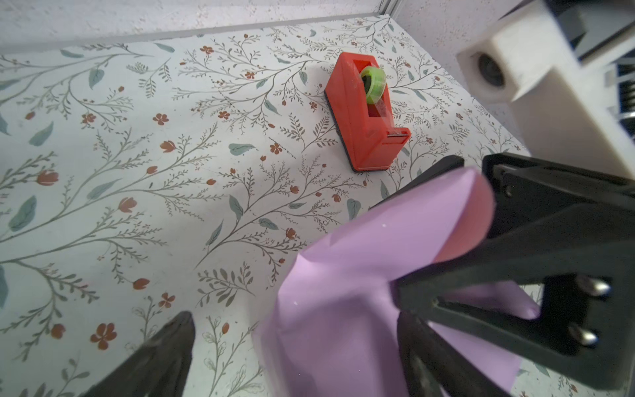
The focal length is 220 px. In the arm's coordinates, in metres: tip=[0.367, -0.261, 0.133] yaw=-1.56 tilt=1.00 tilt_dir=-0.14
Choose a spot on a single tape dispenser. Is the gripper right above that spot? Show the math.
Single tape dispenser: pixel (367, 130)
Spot straight below the gripper: (271, 326)
Gap right in the picture ≈ 0.099 m
Gap up in the picture ≈ 0.197 m
Picture right, in the arm's axes = (cos(yaw), sin(yaw)) = (cos(-1.56), sin(-1.56)) = (0.011, -1.000)
Picture up, in the arm's axes = (-sin(yaw), cos(yaw)) = (1.000, 0.011)
Move = gap right × picture right + gap up × picture up = 0.099 × (0.011, -1.000) + 0.197 × (1.000, 0.011) = (0.198, -0.097) m
Target = tip + move = (0.367, -0.261) + (0.198, -0.097) = (0.565, -0.358) m
Distance to move = √(0.198² + (-0.097)²) = 0.220 m
Lined up (within 0.02 m)? 0.220 ≥ 0.02, so no
